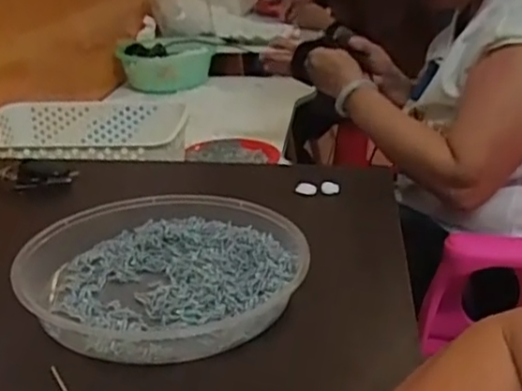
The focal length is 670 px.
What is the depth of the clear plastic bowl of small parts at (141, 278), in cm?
56.1
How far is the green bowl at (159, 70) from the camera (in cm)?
167.8
